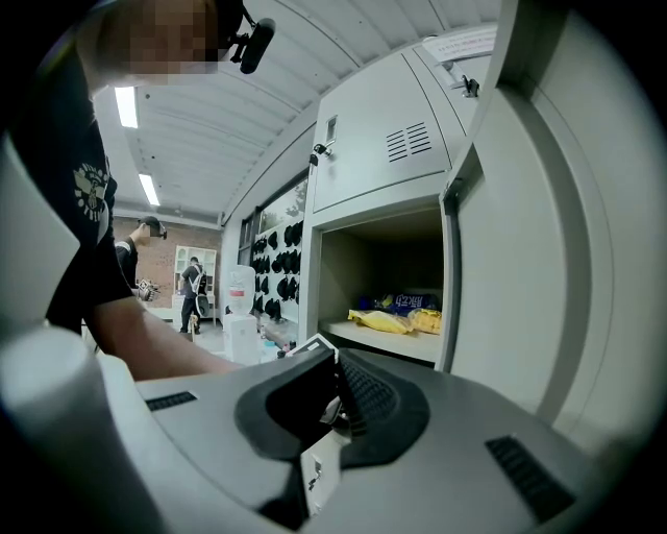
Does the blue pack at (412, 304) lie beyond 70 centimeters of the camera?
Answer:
No
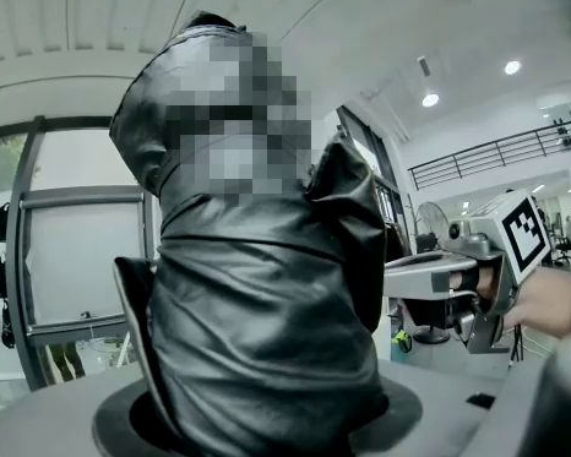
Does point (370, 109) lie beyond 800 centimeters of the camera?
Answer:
No
